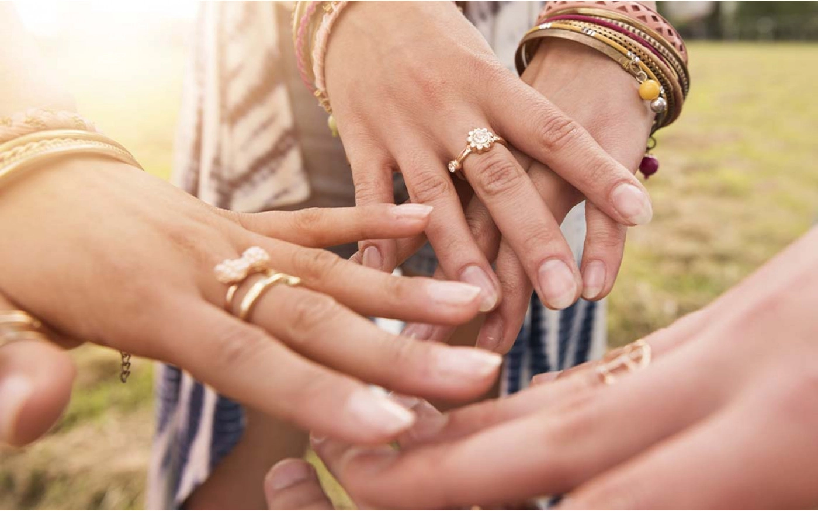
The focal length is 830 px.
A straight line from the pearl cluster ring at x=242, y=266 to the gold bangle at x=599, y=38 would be 17 centimetres long.
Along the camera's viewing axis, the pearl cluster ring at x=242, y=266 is 26 centimetres out.
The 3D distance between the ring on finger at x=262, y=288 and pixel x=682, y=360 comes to 12 centimetres.
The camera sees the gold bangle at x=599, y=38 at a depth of 32 centimetres.
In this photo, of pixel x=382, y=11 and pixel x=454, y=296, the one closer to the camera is pixel x=454, y=296.
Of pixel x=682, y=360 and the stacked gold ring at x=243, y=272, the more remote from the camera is the stacked gold ring at x=243, y=272.
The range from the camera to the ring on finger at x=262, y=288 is 25 centimetres.
